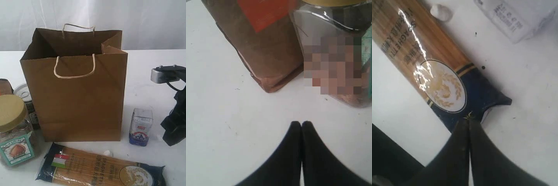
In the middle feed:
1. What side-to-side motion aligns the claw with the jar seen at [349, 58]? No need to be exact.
5 centimeters to the right.
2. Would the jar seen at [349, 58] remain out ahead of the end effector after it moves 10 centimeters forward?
No.
